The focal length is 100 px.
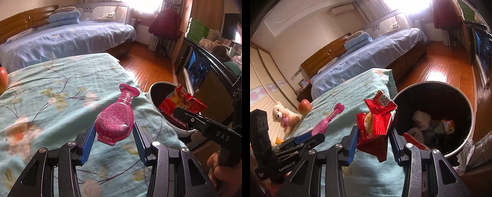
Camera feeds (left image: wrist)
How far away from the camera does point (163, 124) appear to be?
0.622 ft

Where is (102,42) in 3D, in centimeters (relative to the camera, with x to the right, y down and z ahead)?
(-15.2, -49.0, 80.2)

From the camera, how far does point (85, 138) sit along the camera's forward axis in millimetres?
83

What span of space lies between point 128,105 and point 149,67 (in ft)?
4.864

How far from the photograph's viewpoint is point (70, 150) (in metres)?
0.065

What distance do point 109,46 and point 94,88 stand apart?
33.55 inches

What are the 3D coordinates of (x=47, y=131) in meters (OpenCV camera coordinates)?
(-0.124, 0.057, 0.136)

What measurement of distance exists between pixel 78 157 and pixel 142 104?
0.594 feet

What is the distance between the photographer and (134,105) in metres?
0.218

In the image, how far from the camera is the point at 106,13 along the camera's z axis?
1461mm

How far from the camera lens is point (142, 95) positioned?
242 mm

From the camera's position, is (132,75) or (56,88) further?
(132,75)

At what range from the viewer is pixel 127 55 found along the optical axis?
1.642 metres

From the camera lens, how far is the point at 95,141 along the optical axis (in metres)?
0.151

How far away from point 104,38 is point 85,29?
0.706 ft

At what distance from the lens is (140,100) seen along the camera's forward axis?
8.92 inches

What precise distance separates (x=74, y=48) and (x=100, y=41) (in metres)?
0.305

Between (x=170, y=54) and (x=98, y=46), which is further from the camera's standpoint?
(x=170, y=54)

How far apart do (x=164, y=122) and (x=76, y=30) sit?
742 millimetres

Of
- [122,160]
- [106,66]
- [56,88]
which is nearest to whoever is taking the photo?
[122,160]

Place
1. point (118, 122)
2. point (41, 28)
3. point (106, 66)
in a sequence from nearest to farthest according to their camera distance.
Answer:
1. point (118, 122)
2. point (106, 66)
3. point (41, 28)

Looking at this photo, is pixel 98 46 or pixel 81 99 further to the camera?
pixel 98 46

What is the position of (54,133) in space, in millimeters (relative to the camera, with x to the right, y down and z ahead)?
(-110, 60, 138)
